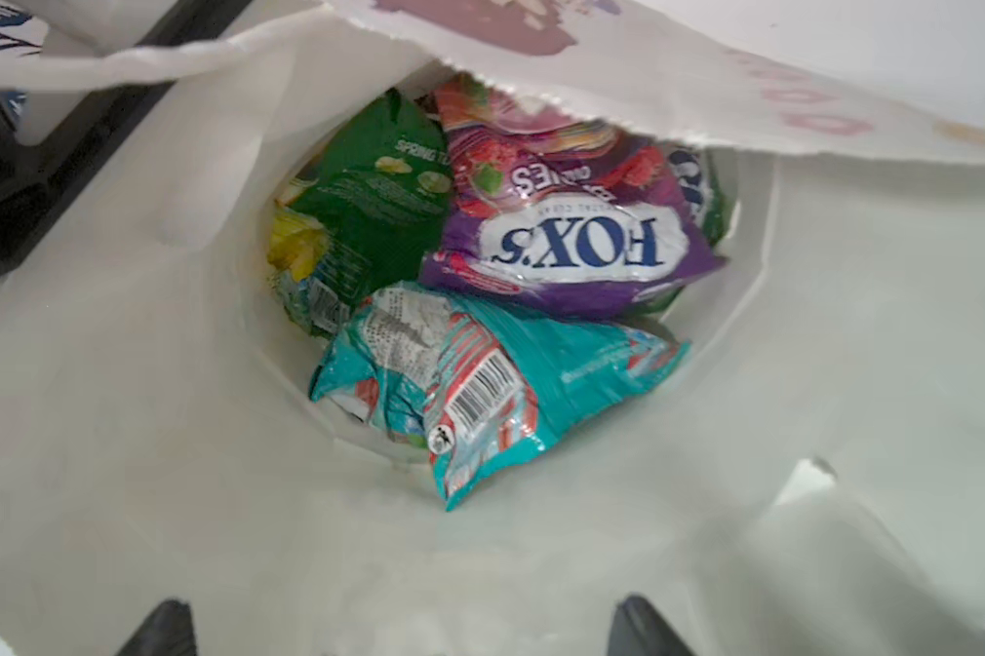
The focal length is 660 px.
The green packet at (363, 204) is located 24 cm from the end effector's fingertips.
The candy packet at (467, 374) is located 18 cm from the end effector's fingertips.
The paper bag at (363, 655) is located 11 cm from the end effector's fingertips.
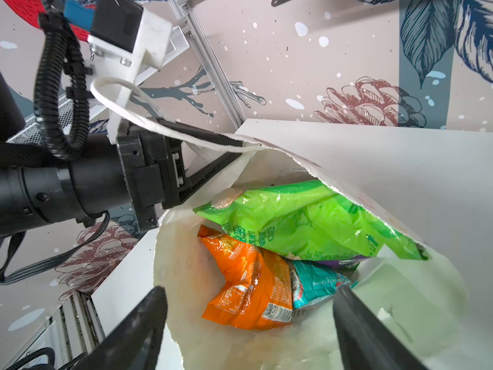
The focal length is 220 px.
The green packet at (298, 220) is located 16 cm from the end effector's fingertips.
